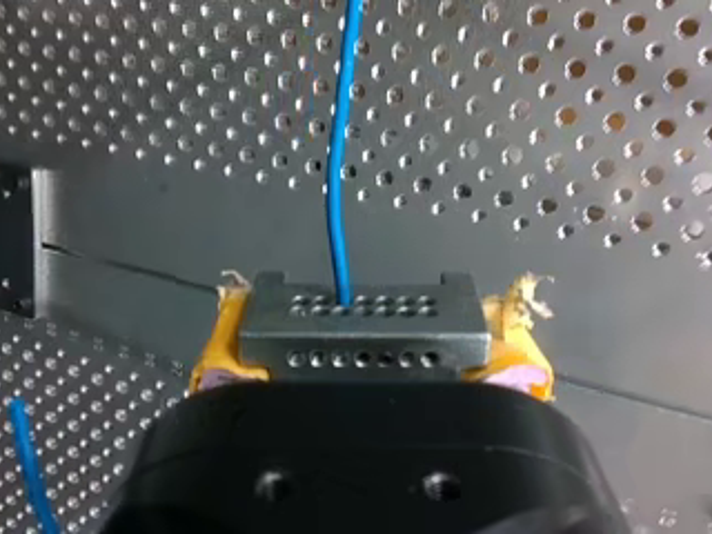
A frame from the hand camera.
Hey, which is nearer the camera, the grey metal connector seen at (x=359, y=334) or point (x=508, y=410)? point (x=508, y=410)
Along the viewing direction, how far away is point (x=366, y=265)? Roughly 34.6 cm from the viewpoint.
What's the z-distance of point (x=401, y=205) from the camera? It's roughly 33.5 cm from the lens.
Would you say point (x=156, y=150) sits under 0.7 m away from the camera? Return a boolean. True
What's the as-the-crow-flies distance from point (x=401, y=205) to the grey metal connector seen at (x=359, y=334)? roughly 22.9 cm
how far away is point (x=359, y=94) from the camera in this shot Point (x=359, y=94) sits about 33.6 cm away.
